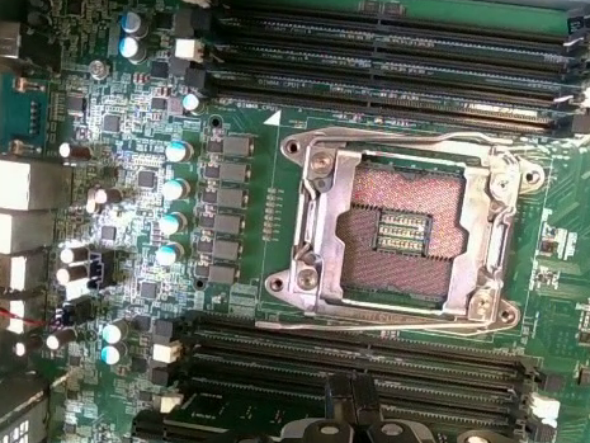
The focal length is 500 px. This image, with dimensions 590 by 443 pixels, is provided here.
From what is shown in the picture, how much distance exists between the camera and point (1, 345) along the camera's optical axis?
0.208 m

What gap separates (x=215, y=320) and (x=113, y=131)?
87 millimetres

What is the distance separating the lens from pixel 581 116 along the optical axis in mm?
169

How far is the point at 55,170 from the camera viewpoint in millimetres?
199

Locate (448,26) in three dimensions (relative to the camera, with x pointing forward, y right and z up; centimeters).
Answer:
(18.7, 5.7, 7.3)

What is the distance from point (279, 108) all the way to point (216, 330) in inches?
3.67

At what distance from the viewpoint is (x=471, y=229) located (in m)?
0.189

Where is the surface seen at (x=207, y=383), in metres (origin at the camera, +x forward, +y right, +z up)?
(0.210, -0.037, -0.069)

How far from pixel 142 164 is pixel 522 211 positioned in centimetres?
15.3

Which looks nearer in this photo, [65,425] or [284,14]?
[284,14]

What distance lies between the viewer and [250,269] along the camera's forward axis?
205 millimetres

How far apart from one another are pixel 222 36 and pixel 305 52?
1.26 inches

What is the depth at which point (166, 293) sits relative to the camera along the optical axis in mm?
210

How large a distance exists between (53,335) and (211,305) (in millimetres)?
65

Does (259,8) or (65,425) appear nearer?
(259,8)

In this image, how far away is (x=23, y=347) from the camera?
0.679 feet

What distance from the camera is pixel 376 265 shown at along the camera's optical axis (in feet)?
0.646

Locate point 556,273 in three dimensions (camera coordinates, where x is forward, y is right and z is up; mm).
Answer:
(191, 103, -20)

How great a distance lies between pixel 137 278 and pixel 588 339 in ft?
0.607

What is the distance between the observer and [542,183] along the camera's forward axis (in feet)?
0.620
